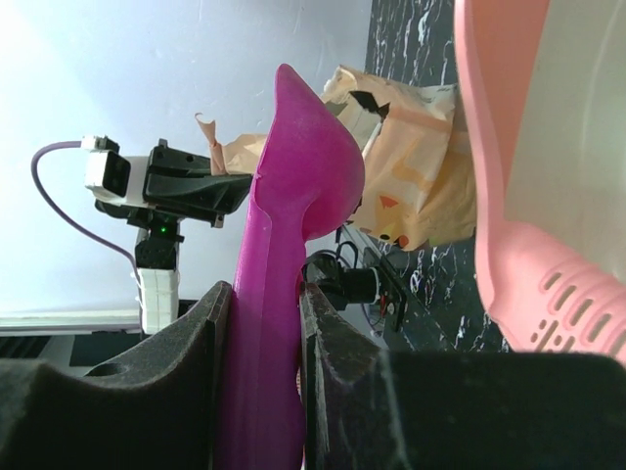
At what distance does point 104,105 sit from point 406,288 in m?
0.69

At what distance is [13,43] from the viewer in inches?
30.34

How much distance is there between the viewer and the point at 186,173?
45.1 cm

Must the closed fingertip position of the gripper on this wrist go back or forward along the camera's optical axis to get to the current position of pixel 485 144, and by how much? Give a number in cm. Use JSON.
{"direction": "forward", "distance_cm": 10.0}

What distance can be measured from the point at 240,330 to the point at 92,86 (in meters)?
0.88

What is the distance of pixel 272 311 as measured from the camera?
0.409ft

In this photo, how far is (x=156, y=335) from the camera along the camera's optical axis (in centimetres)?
9.3

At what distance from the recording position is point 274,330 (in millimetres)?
121

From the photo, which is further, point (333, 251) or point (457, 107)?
point (333, 251)

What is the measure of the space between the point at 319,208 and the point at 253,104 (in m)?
0.78

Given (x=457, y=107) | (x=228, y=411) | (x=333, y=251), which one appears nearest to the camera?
(x=228, y=411)

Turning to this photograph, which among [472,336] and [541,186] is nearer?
[541,186]

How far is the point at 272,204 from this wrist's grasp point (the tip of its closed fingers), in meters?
0.03

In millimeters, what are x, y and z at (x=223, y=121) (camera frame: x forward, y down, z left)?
(893, -240, 191)

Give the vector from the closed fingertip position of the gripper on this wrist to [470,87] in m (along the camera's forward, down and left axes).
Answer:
(0.088, -0.099, -0.103)

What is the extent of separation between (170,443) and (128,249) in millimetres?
962

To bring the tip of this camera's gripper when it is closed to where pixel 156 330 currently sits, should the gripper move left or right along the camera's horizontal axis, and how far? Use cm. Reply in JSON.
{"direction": "left", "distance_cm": 25.4}

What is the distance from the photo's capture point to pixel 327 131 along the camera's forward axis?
0.18 meters

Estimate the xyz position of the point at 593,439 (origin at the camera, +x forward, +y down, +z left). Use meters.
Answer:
(0.032, 0.015, -0.020)

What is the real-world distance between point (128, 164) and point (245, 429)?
0.41m

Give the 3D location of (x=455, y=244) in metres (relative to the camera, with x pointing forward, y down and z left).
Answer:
(0.512, 0.011, -0.167)

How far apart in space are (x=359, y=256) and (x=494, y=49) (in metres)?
0.66

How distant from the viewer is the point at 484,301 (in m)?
0.28

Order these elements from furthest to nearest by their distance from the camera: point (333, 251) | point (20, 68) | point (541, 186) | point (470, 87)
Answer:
point (333, 251)
point (20, 68)
point (541, 186)
point (470, 87)

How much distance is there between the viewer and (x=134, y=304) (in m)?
1.01

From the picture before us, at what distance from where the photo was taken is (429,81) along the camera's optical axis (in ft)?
1.90

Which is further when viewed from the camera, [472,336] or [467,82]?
[472,336]
